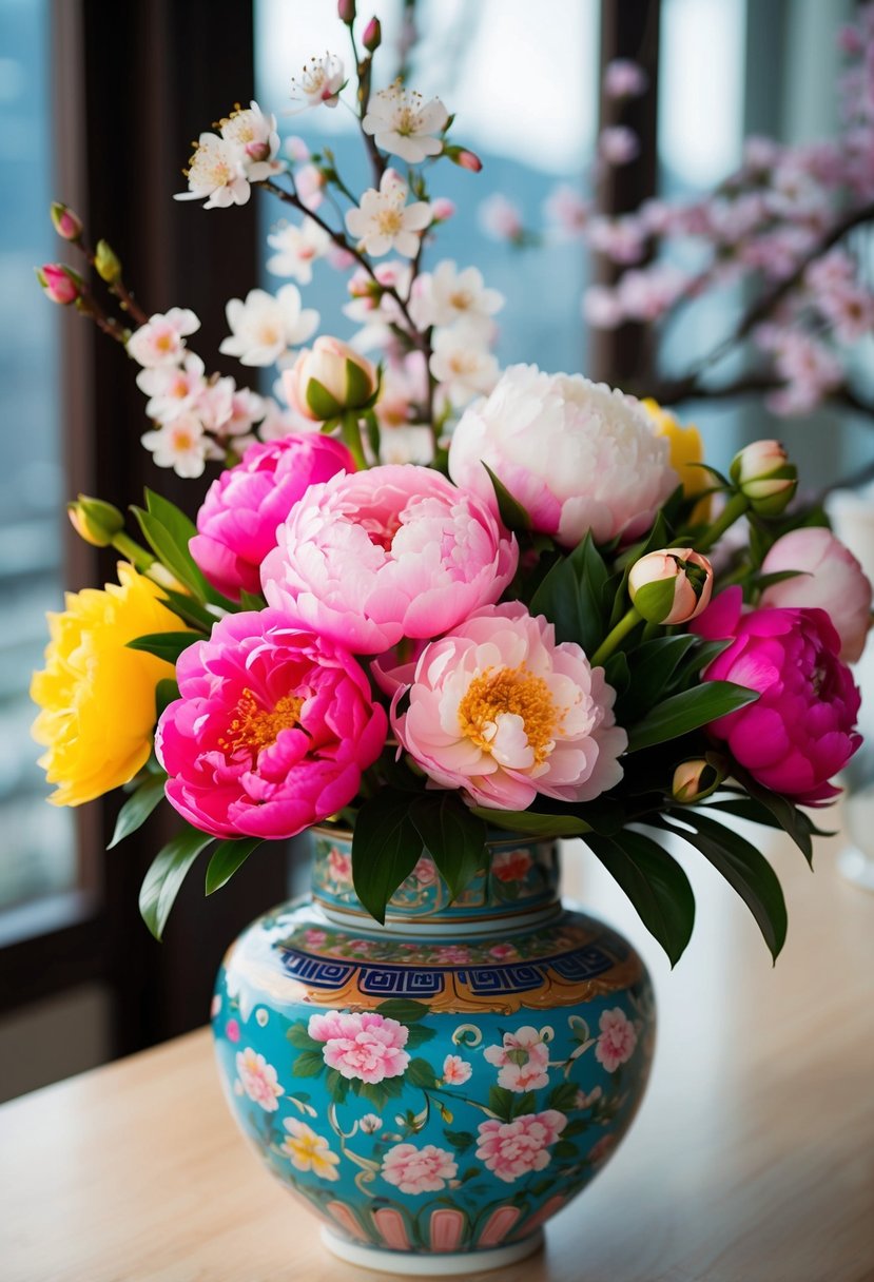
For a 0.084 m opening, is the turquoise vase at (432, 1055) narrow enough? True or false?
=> False
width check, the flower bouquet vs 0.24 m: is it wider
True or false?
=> True
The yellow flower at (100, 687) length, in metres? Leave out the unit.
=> 0.112
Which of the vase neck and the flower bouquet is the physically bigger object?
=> flower bouquet
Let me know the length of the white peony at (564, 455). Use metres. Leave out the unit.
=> 0.100
